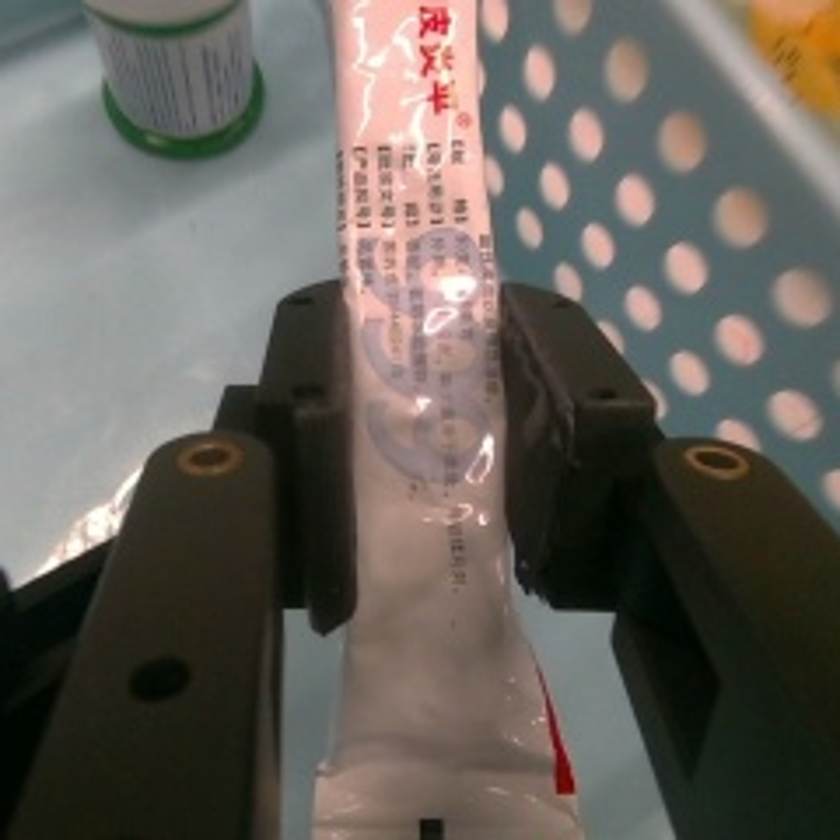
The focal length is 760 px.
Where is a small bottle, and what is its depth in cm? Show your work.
Position in the image: (183, 78)
Opposite edges: (106, 78), (260, 78)
Span in the image = 260 - 106 = 154 px
True span ≈ 3.5 cm
Distance = focal length · true span / span in the image = 760 · 3.5 / 154 = 17.3 cm
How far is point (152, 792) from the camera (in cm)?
4.4
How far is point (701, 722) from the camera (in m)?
0.068
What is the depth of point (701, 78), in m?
0.109
